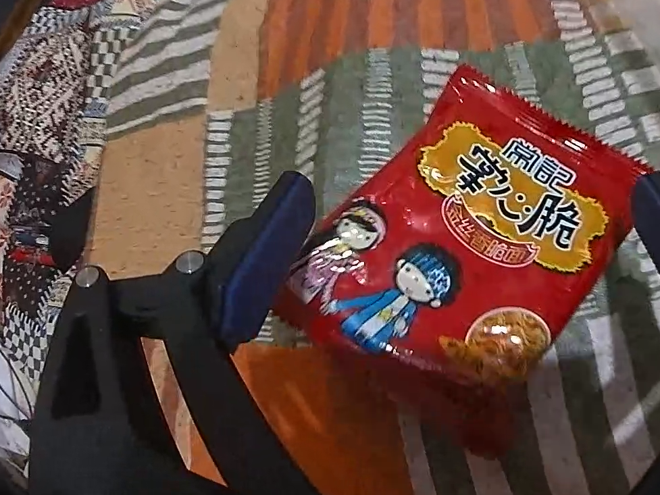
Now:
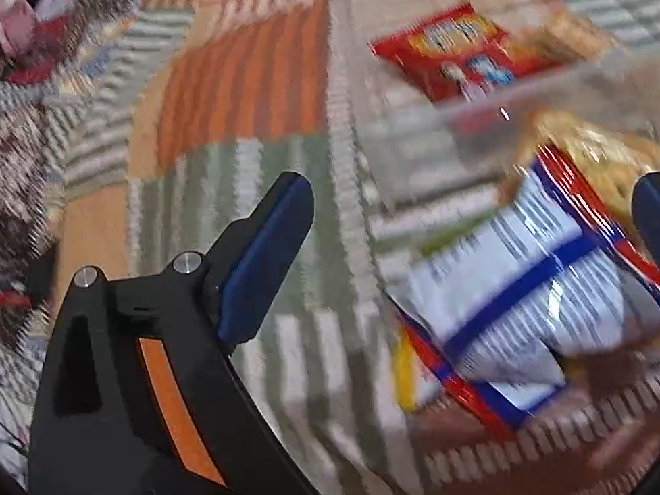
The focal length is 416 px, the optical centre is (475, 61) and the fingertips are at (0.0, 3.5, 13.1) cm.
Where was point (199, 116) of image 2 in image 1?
[341, 15]
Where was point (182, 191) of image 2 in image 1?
[316, 117]
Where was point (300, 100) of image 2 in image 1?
[509, 2]
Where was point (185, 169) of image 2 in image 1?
[320, 87]
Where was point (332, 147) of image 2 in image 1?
[573, 63]
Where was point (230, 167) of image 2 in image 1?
[412, 82]
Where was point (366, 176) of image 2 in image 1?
[640, 103]
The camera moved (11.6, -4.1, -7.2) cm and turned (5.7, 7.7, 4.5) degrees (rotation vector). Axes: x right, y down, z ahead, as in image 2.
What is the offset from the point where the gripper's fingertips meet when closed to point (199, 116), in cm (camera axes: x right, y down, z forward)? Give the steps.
Same point in image 1: (341, 15)
Lens distortion: too large to triangulate
Depth by eye: about 26.8 cm
Right of the camera: about -21.3 cm
Down from the camera: about 4.3 cm
Offset = (right, down, depth) - fingertips = (-21.3, 4.3, 26.8) - (0.0, 3.5, 13.1) = (-21.3, 0.8, 13.7) cm
Is that point where the fingertips would close? no
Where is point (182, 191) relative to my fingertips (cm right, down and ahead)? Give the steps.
Same point in image 1: (316, 117)
Lens distortion: too large to triangulate
Depth by eye: about 22.2 cm
Right of the camera: about -20.0 cm
Down from the camera: about 8.9 cm
Offset = (right, down, depth) - fingertips = (-20.0, 8.9, 22.2) - (0.0, 3.5, 13.1) = (-20.0, 5.4, 9.1) cm
Is that point where the fingertips would close? no
